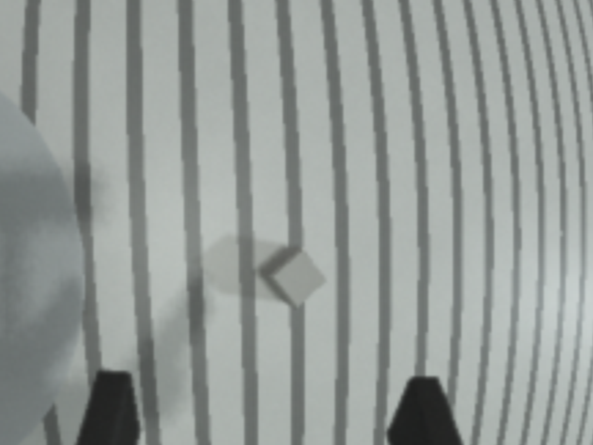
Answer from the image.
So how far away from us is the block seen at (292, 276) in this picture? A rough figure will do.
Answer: 26 cm.
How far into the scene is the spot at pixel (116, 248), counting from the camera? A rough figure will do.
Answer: 25 cm.
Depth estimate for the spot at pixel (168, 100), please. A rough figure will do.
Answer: 26 cm.
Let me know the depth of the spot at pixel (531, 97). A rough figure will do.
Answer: 35 cm.
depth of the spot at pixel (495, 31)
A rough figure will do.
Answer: 34 cm.
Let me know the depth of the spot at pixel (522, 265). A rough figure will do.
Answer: 34 cm.
